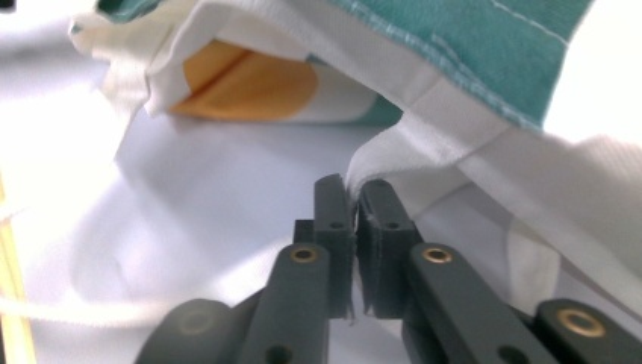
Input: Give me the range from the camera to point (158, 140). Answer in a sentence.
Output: Point (158, 140) sits 20.6 cm from the camera.
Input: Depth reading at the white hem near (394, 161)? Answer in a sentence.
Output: In this image, the depth of the white hem near (394, 161) is roughly 11.9 cm.
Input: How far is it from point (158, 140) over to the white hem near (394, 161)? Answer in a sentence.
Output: In the real scene, point (158, 140) and the white hem near (394, 161) are separated by 15.7 cm, point to point.
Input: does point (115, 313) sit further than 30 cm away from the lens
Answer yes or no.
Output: No.
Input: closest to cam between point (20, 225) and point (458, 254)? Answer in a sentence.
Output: Point (20, 225) and point (458, 254) differ in depth, and the closer of them is point (458, 254).
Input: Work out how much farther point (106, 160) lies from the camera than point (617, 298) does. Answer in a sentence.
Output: The camera's distance to point (106, 160) is greater than its distance to point (617, 298) by 7.8 cm.
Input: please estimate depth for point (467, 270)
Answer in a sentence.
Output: The camera sees point (467, 270) at a depth of 6.6 cm.
